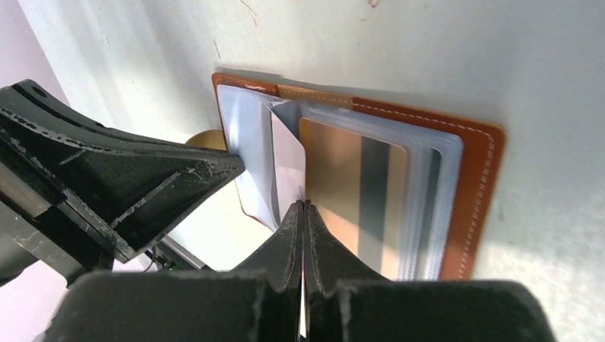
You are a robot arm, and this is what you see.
distance between the surface at (581, 65) and the surface at (159, 33)	23.2 centimeters.
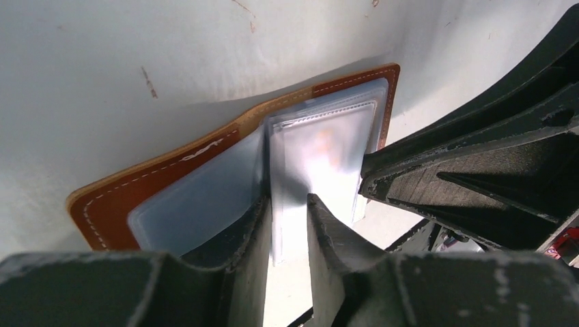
distance between the surface at (224, 181) and the surface at (114, 25)	7.0 centimeters.
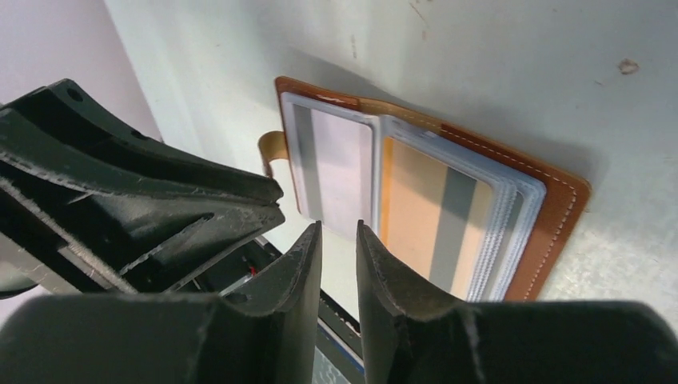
distance between the surface at (35, 245) and the surface at (438, 79)	18.0 centimeters.
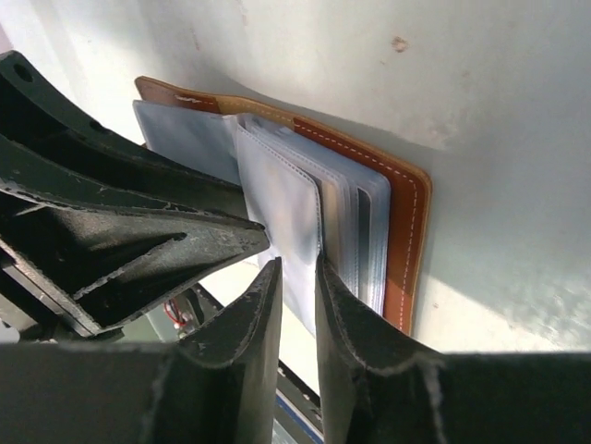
distance between the surface at (279, 129) and the surface at (42, 300)	11.1 centimeters.
